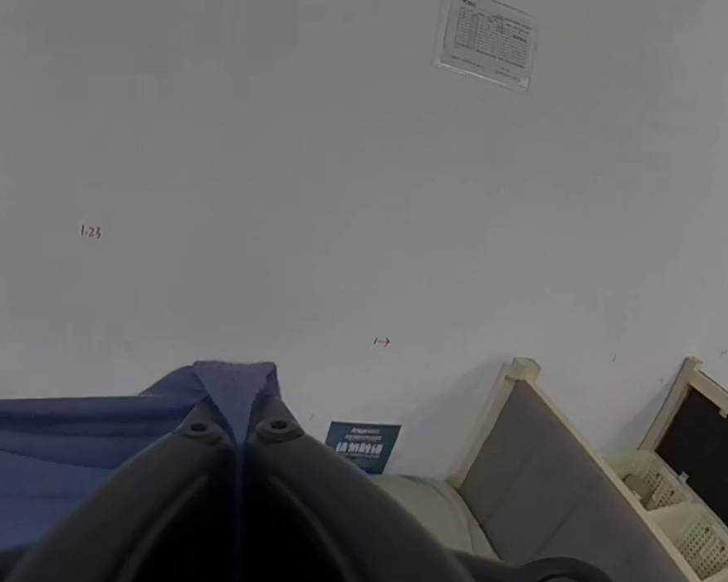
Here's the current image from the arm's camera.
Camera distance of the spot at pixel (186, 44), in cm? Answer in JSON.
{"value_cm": 66.6}
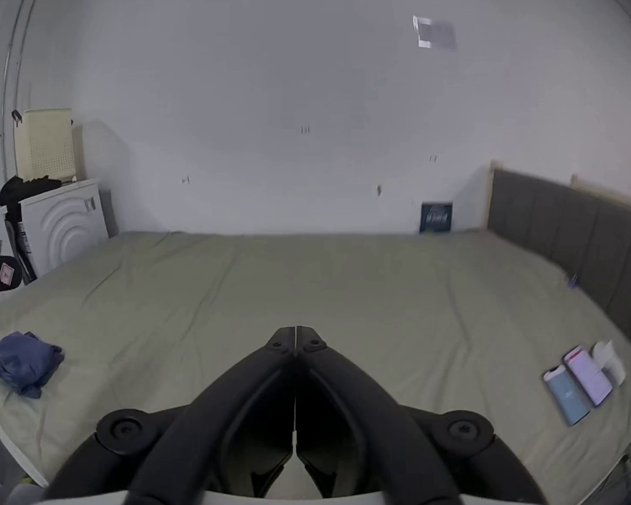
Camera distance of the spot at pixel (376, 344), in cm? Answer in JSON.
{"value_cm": 49.6}
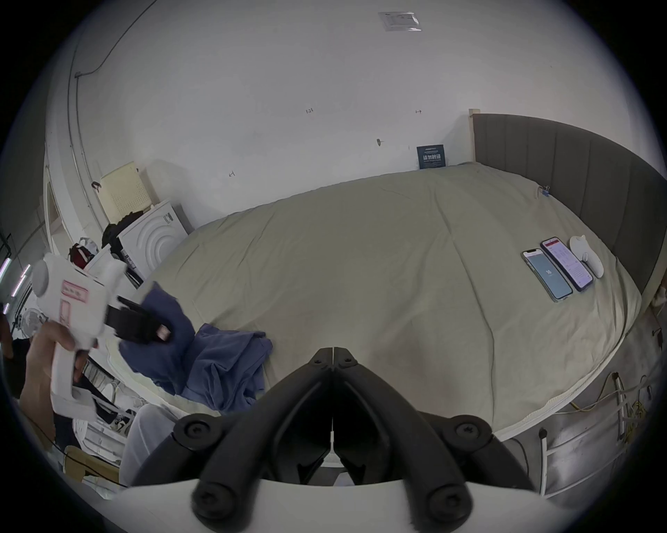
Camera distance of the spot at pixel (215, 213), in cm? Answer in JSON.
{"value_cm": 134.5}
